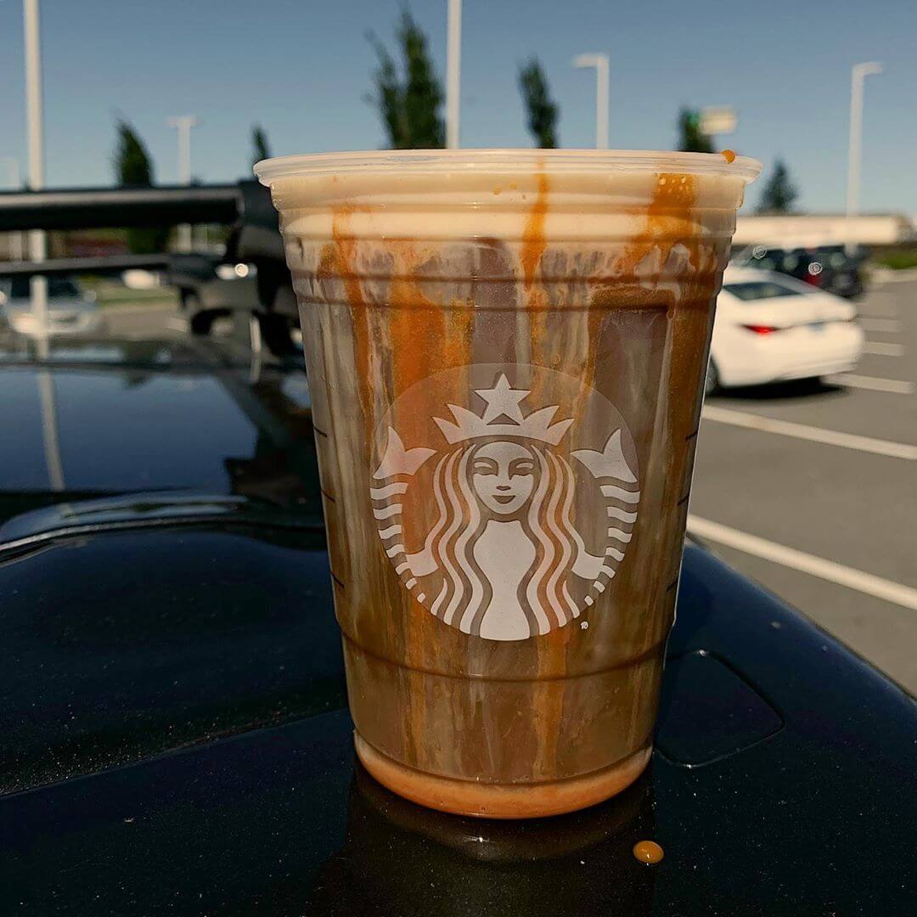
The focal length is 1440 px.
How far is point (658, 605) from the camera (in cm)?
28.7
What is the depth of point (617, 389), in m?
0.26
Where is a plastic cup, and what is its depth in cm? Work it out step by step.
Location: (507, 447)
Opposite edges: (503, 814), (507, 154)
Apparent size = √((507 - 503)² + (814 - 154)²) = 660 px
Real size ≈ 12.3 cm
Depth = focal length × real size / apparent size = 1440 × 12.3 / 660 = 26.8 cm
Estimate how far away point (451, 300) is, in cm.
25.8
